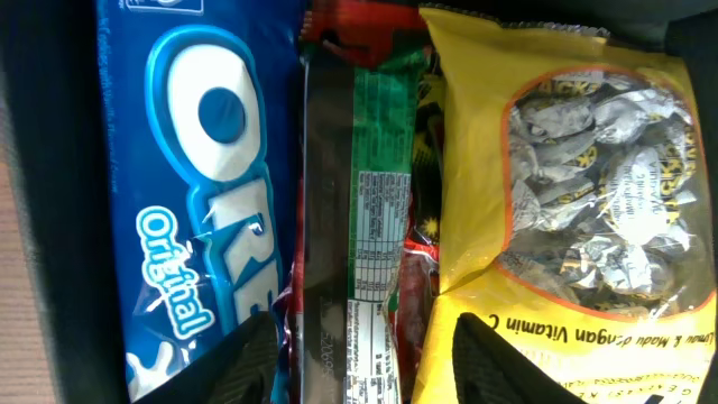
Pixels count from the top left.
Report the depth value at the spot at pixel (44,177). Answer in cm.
6.9
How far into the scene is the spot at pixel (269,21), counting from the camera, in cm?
8.5
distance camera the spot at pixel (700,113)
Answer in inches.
5.0
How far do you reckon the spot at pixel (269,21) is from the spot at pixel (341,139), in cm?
3.2
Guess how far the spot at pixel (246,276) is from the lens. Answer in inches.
3.5
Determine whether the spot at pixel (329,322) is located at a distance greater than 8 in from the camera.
No
